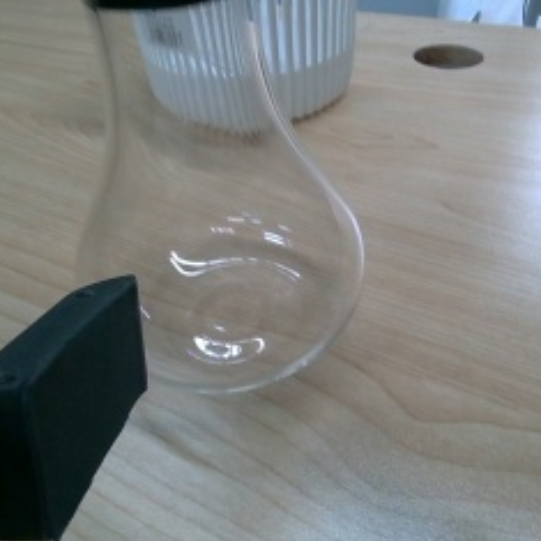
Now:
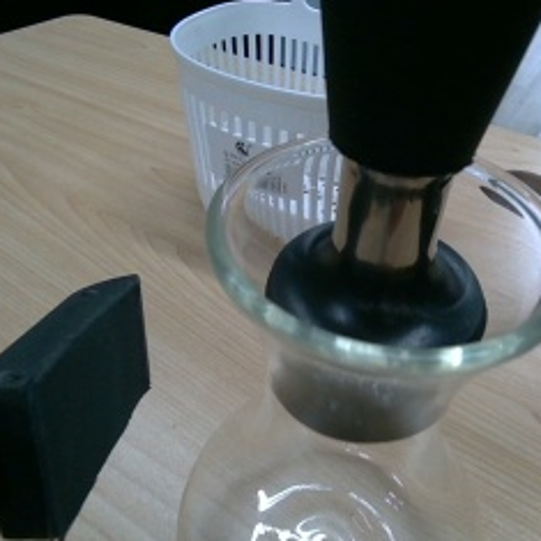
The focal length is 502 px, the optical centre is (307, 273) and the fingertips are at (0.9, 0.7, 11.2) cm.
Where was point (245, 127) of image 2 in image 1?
out of view
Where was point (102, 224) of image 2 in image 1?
[36, 123]
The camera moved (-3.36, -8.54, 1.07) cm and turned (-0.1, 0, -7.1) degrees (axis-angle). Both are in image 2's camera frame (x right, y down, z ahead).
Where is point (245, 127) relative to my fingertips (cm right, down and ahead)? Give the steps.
Same point in image 1: out of view, so can't triangulate
Estimated depth ≈ 23.0 cm
Right of the camera = (x − centre x) × depth ÷ focal length = (245 − 307) × 23.0 ÷ 502 = -2.8 cm
Down from the camera = (y − centre y) × depth ÷ focal length = (127 − 273) × 23.0 ÷ 502 = -6.7 cm
From the fingertips = (right, down, depth) − fingertips = (-2.8, -6.7, 23.0) − (0.9, 0.7, 11.2) = (-3.7, -7.4, 11.8) cm
Is that point where the fingertips would close? no
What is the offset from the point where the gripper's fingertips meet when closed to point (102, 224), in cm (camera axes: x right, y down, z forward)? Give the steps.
Same point in image 1: (36, 123)
Lens distortion: small
Without the rotation = (36, 123) rotated by (0.1, 0, 7.1) degrees = (57, 90)
Disparity in y = 90 − 224 = -134 px
Pixels from centre = 90 − 273 = -183 px
Depth = (focal length × move down − pixels from centre × move ahead) ÷ disparity = (502 × (-8.54) − (-183) × 1.07) ÷ (-134) = (-4287.08 − (-195.81)) ÷ (-134) = -4091.27 ÷ (-134) = 30.5 cm
Right of the camera = (x − centre x) × depth ÷ focal length = (102 − 307) × 30.5 ÷ 502 = -12.5 cm
Down from the camera = (y − centre y) × depth ÷ focal length = (224 − 273) × 30.5 ÷ 502 = -3.0 cm
From the fingertips = (right, down, depth) − fingertips = (-12.5, -3.0, 30.5) − (0.9, 0.7, 11.2) = (-13.4, -3.7, 19.3) cm
Is that point where the fingertips would close? no
